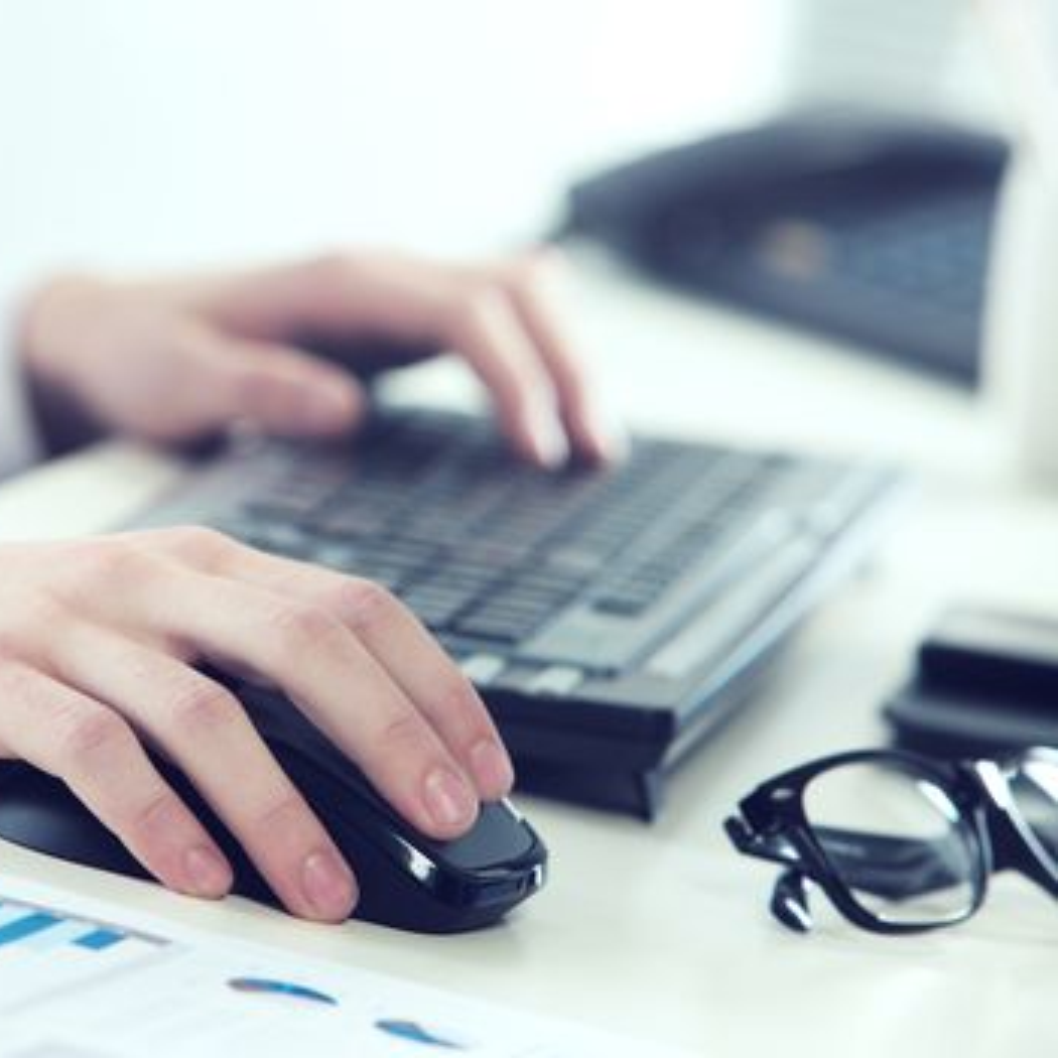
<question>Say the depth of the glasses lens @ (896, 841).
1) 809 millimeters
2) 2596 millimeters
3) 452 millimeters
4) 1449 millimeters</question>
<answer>1)</answer>
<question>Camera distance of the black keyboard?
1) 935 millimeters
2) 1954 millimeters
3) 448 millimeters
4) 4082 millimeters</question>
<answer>1)</answer>
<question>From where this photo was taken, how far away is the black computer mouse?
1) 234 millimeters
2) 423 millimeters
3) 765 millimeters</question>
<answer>3)</answer>
